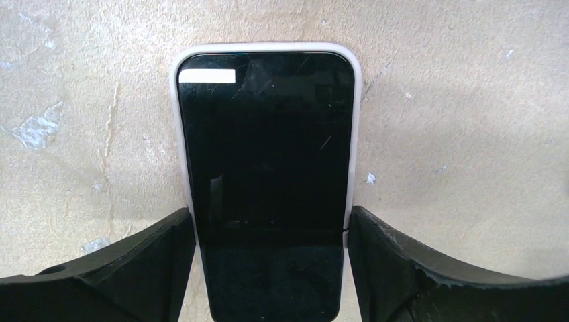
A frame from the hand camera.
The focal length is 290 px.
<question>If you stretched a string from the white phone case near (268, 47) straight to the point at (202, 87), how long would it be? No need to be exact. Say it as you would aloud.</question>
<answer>three centimetres</answer>
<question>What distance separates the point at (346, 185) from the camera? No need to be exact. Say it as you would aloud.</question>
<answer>fourteen centimetres</answer>
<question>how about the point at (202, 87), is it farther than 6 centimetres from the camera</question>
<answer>yes</answer>
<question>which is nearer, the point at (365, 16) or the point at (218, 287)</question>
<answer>the point at (365, 16)</answer>
